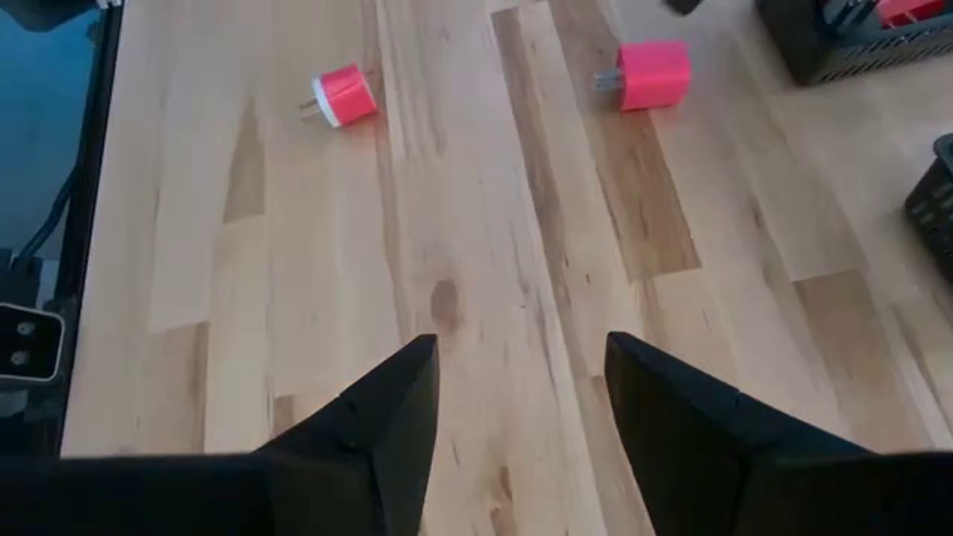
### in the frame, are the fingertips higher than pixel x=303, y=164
No.

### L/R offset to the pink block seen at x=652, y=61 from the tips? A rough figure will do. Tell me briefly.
For the pink block seen at x=652, y=61: 0.09 metres right.

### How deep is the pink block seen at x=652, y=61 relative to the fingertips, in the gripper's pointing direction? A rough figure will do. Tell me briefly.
0.23 metres along the approach axis.

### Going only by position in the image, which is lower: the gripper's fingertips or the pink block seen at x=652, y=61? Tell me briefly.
In the image, the gripper's fingertips appear lower than the pink block seen at x=652, y=61.

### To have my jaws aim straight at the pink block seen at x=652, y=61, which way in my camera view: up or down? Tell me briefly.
Needs to go up.

